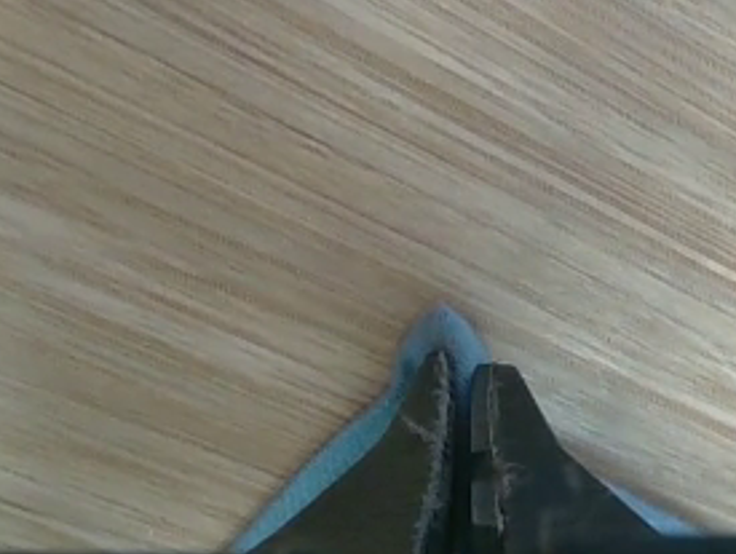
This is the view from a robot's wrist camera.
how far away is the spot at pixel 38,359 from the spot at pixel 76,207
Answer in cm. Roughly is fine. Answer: My estimate is 2 centimetres.
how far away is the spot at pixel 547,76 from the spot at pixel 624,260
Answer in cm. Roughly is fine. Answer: My estimate is 3 centimetres.
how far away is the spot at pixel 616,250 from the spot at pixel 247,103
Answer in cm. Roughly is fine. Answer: My estimate is 6 centimetres.
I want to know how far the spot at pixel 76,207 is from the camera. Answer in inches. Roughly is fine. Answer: Somewhere near 6 inches.
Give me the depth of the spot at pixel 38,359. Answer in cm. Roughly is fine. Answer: That's 15 centimetres.
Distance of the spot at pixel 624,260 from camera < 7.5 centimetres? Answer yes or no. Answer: no
